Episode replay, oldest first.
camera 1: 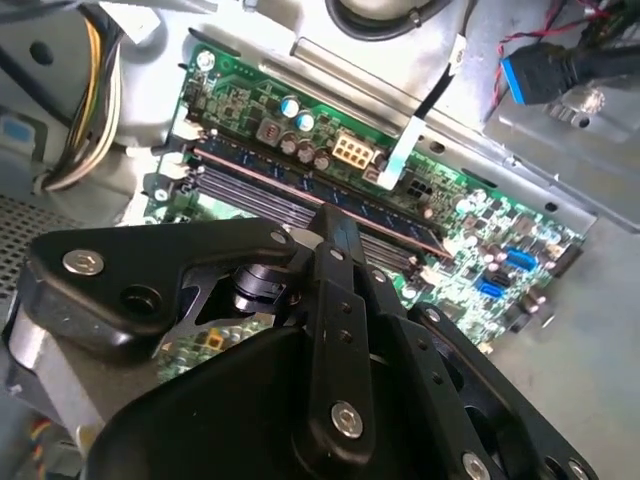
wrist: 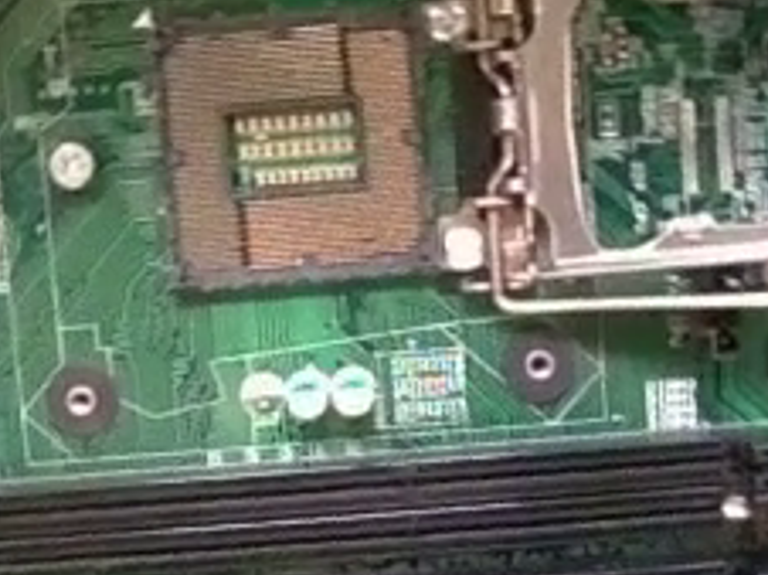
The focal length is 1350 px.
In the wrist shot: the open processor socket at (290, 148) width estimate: 4.0 centimetres
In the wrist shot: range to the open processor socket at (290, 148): 21.6 centimetres
